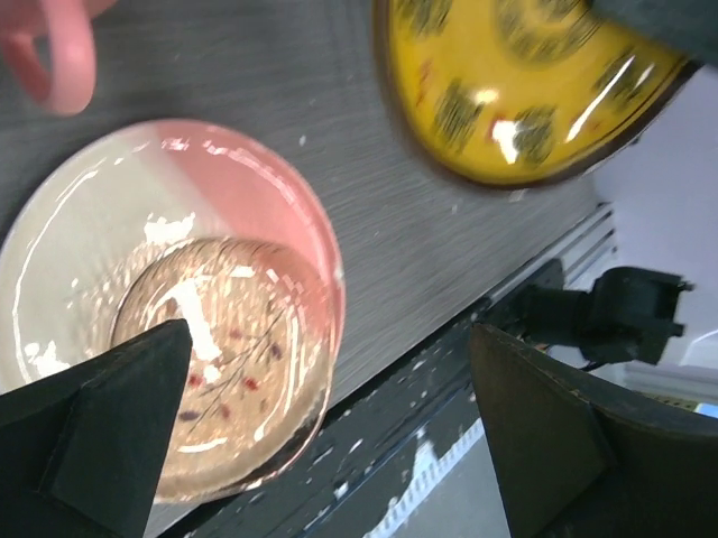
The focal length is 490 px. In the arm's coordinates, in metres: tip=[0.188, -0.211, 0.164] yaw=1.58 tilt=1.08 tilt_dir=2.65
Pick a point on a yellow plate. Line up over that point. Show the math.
Yellow plate: pixel (532, 86)
Going straight down, the gripper lands at: (145, 307)
Offset right in the picture ≈ 0.077 m
Offset up in the picture ≈ 0.087 m
Picture right, in the arm's axes = (cos(yaw), sin(yaw)) = (cos(1.58), sin(1.58)) = (-0.009, 1.000)
Picture up, in the arm's axes = (-sin(yaw), cos(yaw)) = (-1.000, -0.009)
Move = offset right * picture right + offset up * picture up = 0.077 * (-0.009, 1.000) + 0.087 * (-1.000, -0.009) = (-0.088, 0.076) m
Goal = tip + move = (0.188, -0.211) + (-0.088, 0.076) = (0.100, -0.135) m
Length of the move = sqrt((-0.088)^2 + 0.076^2) = 0.116 m
Lined up before moving (within 0.02 m)? 0.116 >= 0.02, so no
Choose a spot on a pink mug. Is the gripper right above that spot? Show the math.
Pink mug: pixel (16, 21)
Going straight down, the gripper lands at: (145, 307)
Offset right in the picture ≈ -0.066 m
Offset up in the picture ≈ 0.113 m
Picture right, in the arm's axes = (cos(yaw), sin(yaw)) = (cos(1.58), sin(1.58)) = (-0.009, 1.000)
Picture up, in the arm's axes = (-sin(yaw), cos(yaw)) = (-1.000, -0.009)
Move = offset right * picture right + offset up * picture up = -0.066 * (-0.009, 1.000) + 0.113 * (-1.000, -0.009) = (-0.112, -0.067) m
Goal = tip + move = (0.188, -0.211) + (-0.112, -0.067) = (0.076, -0.278) m
Length of the move = sqrt((-0.112)^2 + (-0.067)^2) = 0.131 m
Lined up (within 0.02 m)? 0.131 >= 0.02, so no
